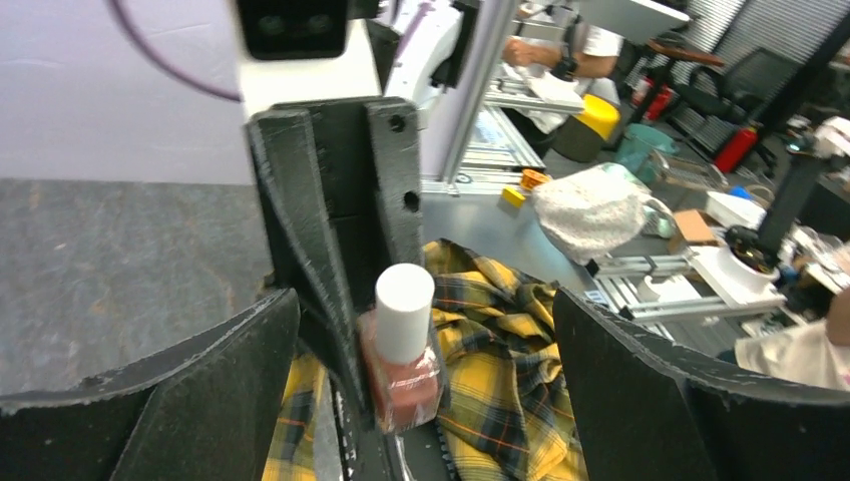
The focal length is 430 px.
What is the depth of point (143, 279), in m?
0.577
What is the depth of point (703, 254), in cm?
89.7
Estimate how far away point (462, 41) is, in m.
0.477
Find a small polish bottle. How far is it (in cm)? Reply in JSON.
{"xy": [402, 363], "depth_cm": 13.3}
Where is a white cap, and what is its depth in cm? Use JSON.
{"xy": [405, 281], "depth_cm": 11.7}
